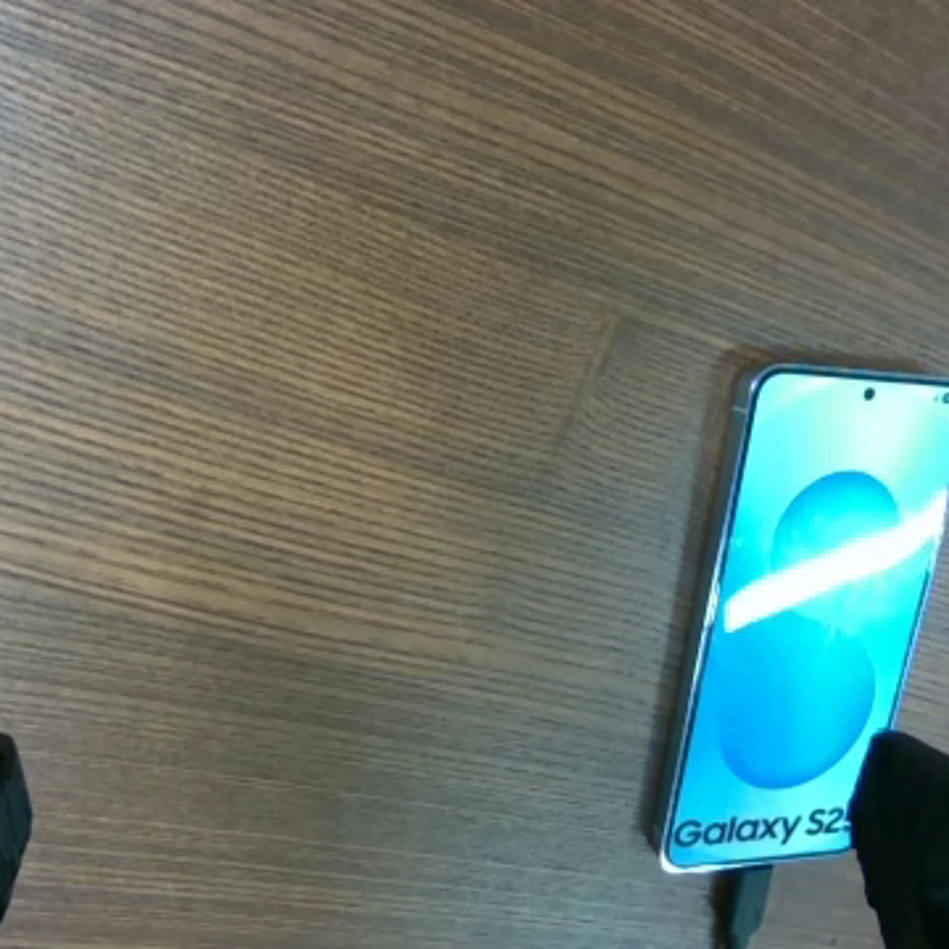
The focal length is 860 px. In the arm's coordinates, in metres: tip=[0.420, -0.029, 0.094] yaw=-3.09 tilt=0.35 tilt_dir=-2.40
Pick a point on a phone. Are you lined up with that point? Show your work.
Phone: at (852, 433)
Going straight down, the gripper lands at: (315, 517)
Gap right in the picture: about 0.139 m
Gap up in the picture: about 0.016 m
Picture right, in the arm's axes = (cos(yaw), sin(yaw)) = (cos(-3.09), sin(-3.09)) = (-0.999, -0.052)
Picture up, in the arm's axes = (-sin(yaw), cos(yaw)) = (0.052, -0.999)
Move = gap right * picture right + gap up * picture up = 0.139 * (-0.999, -0.052) + 0.016 * (0.052, -0.999) = (-0.138, -0.023) m
Goal = tip + move = (0.420, -0.029) + (-0.138, -0.023) = (0.282, -0.052) m
Distance to move = sqrt((-0.138)^2 + (-0.023)^2) = 0.140 m
Lined up (within 0.02 m)? 0.140 >= 0.02, so no
